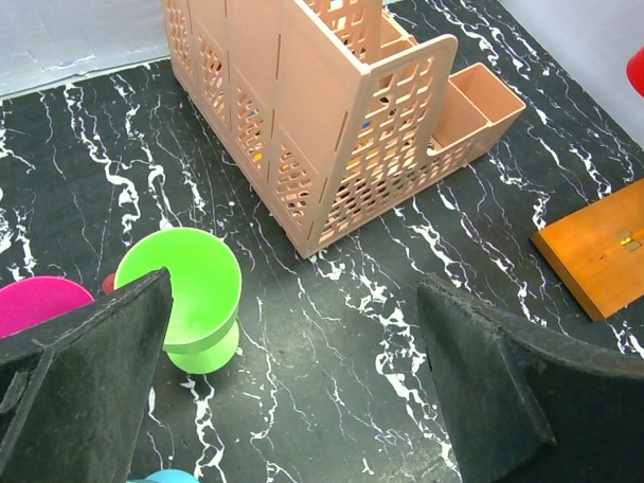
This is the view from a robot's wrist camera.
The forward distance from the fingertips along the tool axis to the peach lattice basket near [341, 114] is 14.8 centimeters.
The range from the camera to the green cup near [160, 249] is 29.6 centimeters.
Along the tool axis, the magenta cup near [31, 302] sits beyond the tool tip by 5.6 centimeters.
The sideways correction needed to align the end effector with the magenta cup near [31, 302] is 17.4 centimeters left.
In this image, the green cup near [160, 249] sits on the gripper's left.
